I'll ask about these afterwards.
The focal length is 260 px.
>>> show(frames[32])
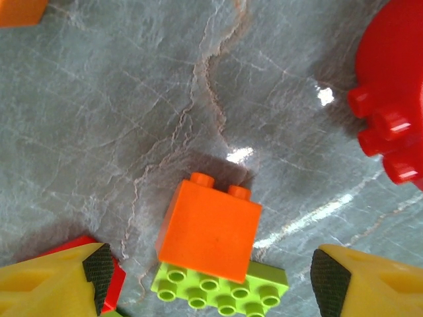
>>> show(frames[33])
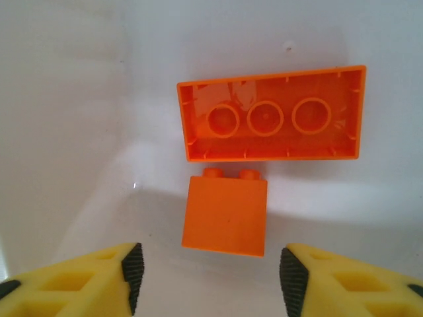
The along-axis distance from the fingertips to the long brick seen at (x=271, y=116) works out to one inch.
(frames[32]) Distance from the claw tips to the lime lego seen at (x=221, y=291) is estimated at two inches.
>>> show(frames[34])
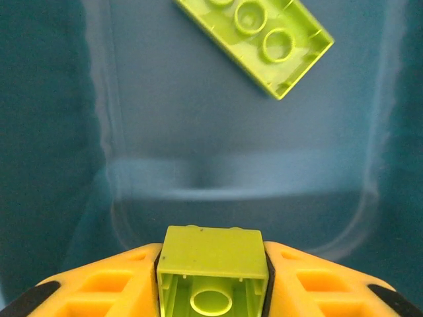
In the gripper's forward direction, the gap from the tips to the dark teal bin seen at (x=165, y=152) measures two inches.
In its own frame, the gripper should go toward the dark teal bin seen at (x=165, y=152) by one inch to the left and one inch up.
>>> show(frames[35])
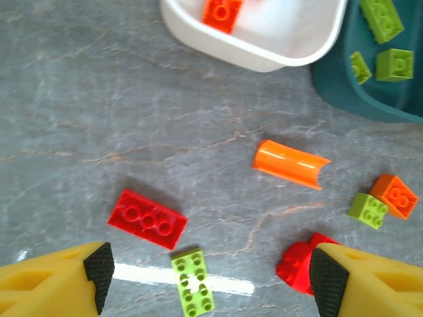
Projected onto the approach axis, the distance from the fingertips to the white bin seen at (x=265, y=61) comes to seven inches.
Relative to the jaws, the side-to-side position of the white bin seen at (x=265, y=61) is two inches to the right.
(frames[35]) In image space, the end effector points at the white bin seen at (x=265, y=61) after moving up.
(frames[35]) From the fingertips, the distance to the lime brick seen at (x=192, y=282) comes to seven inches.
